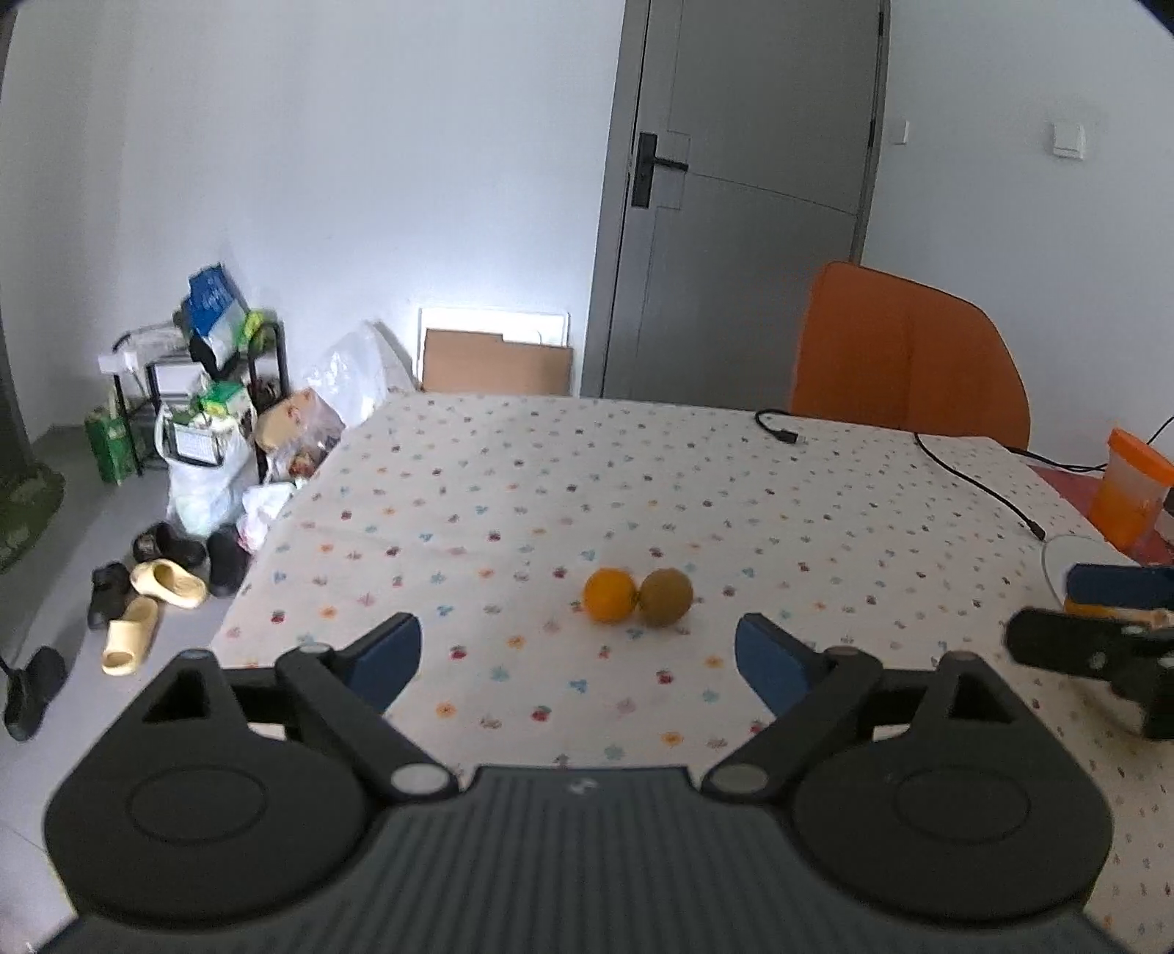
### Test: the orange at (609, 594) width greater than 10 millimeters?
yes

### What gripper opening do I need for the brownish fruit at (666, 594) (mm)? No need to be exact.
26 millimeters

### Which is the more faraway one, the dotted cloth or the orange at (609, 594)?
the dotted cloth

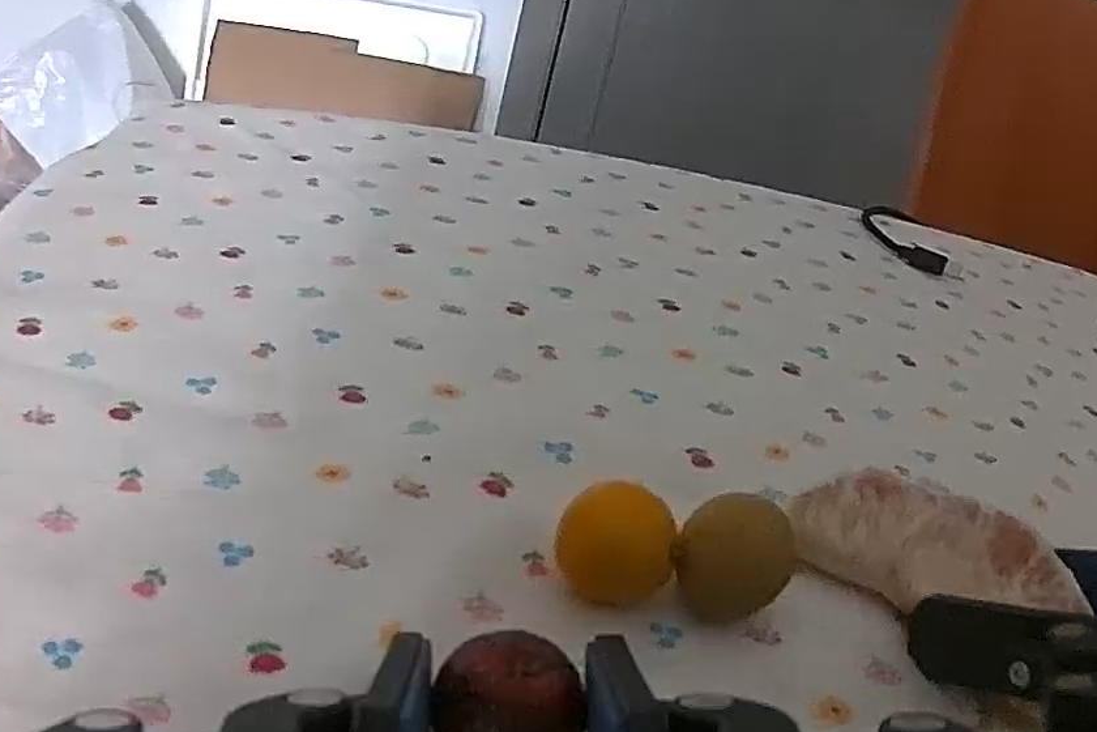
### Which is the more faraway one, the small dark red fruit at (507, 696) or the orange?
the orange

